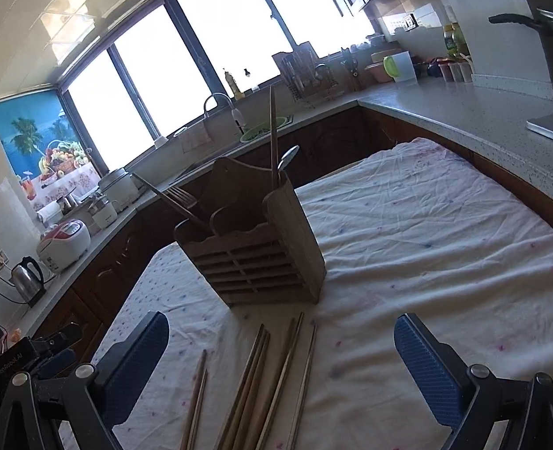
the fork located at (181, 196) observed depth: 14.1in
the counter located at (494, 117) z-depth: 14.8in
point-to-point distance the fork located at (181, 196)–the cloth-covered bench located at (428, 240): 13.0in
farther target (the wrinkled cloth located at (428, 268), the spot at pixel (225, 197)): the spot at pixel (225, 197)
shallower of the spoon located at (288, 158) and the spot at pixel (477, 321): the spot at pixel (477, 321)
the slatted utensil holder located at (256, 254)–the wrinkled cloth located at (428, 268) distance: 7.6in
